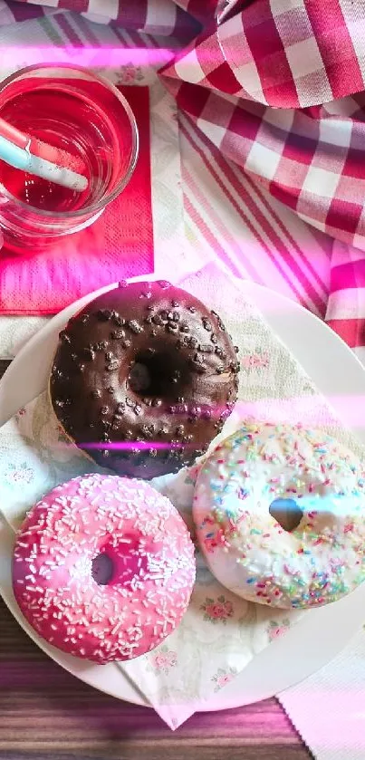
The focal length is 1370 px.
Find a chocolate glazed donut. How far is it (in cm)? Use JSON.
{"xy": [144, 380], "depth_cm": 65.8}
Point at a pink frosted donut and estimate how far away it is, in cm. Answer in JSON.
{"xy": [103, 568], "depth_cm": 66.0}
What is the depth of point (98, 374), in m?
0.631
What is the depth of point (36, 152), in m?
0.635
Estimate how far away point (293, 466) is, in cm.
65.4
